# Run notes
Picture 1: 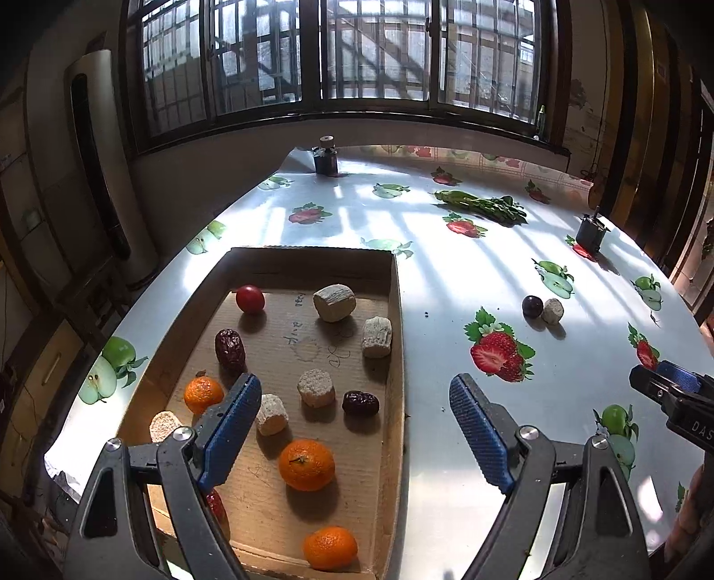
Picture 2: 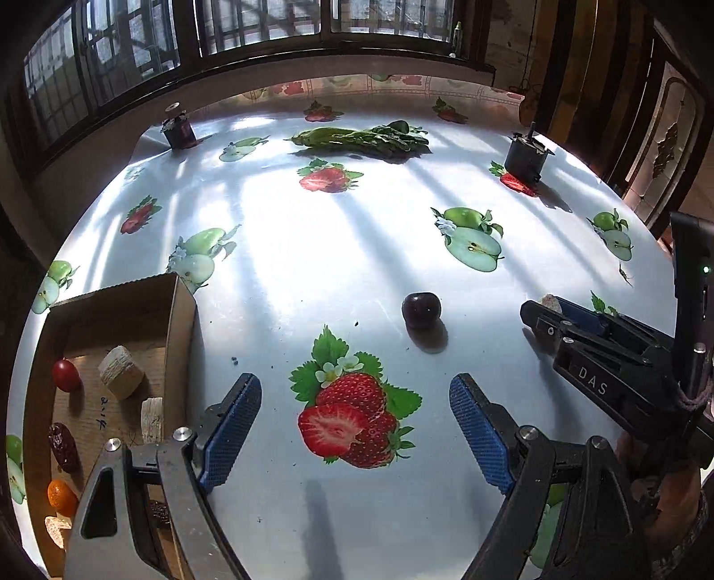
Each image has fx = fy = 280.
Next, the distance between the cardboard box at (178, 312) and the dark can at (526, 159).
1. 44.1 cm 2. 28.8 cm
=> 1
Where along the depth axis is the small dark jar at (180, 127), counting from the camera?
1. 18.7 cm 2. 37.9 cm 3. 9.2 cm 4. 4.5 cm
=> 2
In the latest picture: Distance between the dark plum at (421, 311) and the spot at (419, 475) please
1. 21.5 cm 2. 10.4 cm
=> 2
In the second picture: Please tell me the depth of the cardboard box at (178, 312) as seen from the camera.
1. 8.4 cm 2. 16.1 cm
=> 2
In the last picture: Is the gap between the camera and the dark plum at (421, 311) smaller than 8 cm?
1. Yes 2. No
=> 2
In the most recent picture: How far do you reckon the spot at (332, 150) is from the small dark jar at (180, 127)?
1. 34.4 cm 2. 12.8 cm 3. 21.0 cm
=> 1
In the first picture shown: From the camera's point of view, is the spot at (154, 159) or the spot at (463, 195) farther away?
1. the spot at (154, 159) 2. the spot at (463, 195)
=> 1
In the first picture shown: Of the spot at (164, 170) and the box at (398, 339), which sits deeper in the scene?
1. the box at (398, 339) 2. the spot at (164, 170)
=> 2
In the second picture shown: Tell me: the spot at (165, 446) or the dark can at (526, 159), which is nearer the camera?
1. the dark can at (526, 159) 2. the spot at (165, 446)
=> 2
